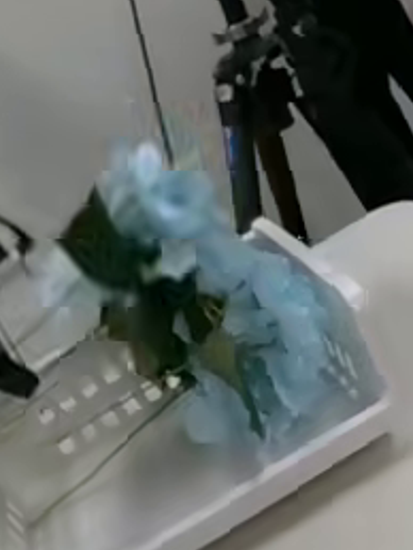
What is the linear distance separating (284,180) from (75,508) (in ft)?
2.391

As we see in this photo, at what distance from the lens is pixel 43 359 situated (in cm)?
80.9

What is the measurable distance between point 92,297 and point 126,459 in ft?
0.753

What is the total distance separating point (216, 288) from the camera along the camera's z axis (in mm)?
639

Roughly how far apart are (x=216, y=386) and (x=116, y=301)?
10.8 cm

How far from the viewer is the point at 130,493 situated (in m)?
0.730

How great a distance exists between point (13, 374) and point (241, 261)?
21.0 centimetres

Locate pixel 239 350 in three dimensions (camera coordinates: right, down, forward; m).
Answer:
(0.026, 0.060, 0.647)

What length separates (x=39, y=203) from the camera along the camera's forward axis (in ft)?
7.620

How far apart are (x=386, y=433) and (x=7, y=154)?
1.815 metres

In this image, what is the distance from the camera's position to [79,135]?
2.303 meters

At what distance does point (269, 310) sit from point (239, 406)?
87 millimetres

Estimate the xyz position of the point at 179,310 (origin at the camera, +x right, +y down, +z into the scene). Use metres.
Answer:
(-0.020, 0.029, 0.651)

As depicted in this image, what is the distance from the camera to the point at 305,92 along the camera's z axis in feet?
3.600

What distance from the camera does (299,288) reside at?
2.164ft

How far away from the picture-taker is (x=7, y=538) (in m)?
0.727

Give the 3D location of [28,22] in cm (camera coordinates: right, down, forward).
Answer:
(-43.9, -62.0, 219.6)

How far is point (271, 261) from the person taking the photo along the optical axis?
0.663 m
